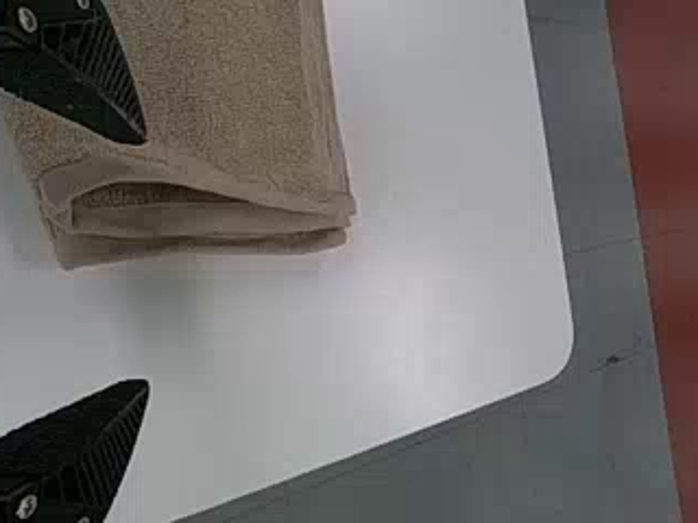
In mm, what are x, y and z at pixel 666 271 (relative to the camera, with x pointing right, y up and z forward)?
(1296, -40, 1964)

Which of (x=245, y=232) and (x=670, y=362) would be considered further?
(x=670, y=362)

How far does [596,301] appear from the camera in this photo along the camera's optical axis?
1717 millimetres

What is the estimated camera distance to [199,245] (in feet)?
0.828

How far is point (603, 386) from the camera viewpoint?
5.611 ft

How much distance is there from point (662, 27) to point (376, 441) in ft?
8.197

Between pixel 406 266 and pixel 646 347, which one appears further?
pixel 646 347

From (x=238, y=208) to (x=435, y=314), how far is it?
0.158 m

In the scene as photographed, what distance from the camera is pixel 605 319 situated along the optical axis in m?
1.737

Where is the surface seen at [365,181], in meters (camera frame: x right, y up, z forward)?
(0.010, 0.052, 0.312)

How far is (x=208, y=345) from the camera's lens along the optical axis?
0.258 m

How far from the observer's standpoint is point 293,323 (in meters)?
0.282

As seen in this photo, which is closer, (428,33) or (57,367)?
(57,367)

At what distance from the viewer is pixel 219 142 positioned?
25.5 cm

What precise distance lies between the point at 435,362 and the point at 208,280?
16.5cm

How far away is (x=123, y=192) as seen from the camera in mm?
227

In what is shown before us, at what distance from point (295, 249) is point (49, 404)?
0.483 feet
